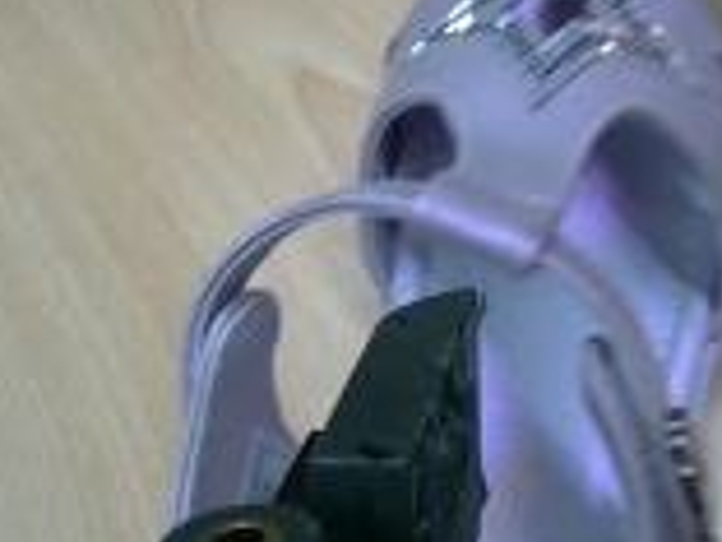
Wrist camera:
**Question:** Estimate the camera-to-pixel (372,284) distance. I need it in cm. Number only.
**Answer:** 20.0

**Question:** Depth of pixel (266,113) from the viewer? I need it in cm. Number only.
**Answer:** 23.2

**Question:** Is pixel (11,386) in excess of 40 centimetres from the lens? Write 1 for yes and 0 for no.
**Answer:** 0

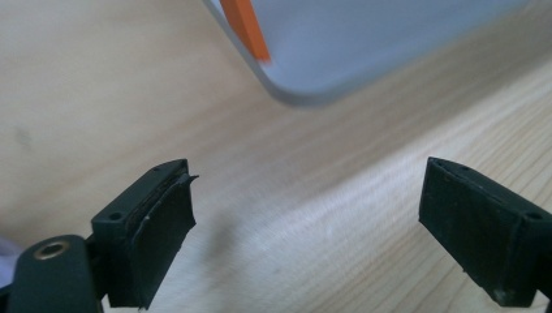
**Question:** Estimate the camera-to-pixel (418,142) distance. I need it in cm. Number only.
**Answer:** 15.6

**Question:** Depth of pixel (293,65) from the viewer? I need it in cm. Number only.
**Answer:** 17.9

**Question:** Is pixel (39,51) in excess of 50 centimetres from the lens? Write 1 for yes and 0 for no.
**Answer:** 0

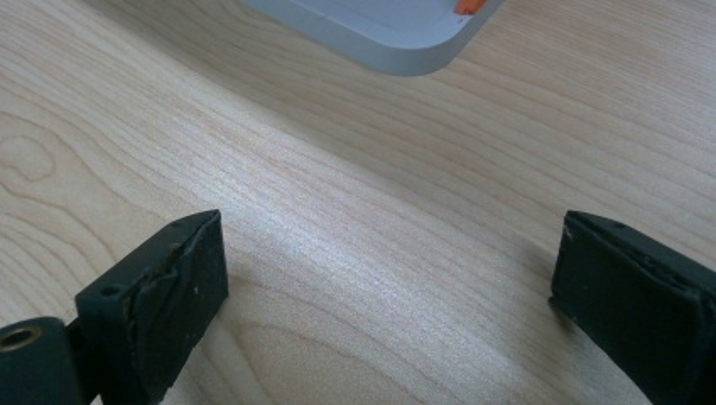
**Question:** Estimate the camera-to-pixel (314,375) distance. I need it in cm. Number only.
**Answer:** 8.8

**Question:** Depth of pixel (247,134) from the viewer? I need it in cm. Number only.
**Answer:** 12.2

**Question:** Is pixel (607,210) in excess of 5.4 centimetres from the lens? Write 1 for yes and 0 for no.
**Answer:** 1

